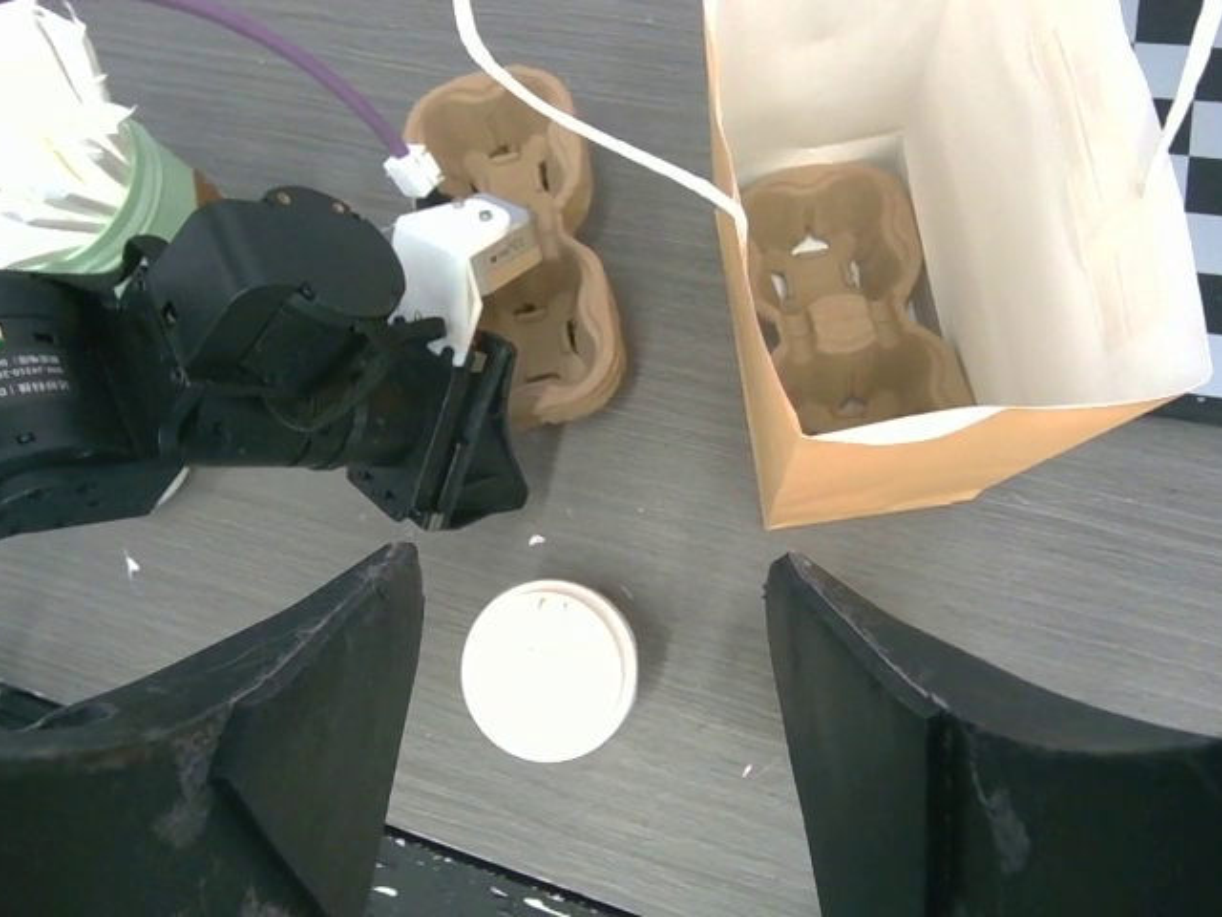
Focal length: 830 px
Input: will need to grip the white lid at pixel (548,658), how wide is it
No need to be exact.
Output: About 87 millimetres across.
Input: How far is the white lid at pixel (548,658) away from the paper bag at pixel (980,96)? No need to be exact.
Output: Looks like 322 millimetres.
